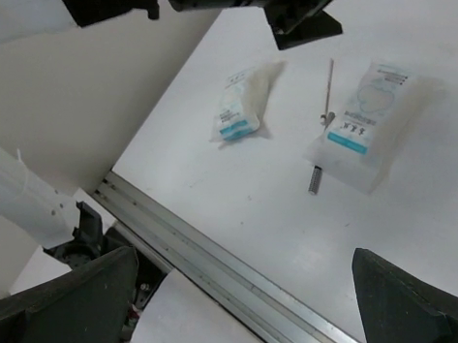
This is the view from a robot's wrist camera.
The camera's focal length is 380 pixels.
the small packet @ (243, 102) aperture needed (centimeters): 7.3
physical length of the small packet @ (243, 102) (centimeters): 13.5
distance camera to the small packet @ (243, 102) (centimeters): 60.5
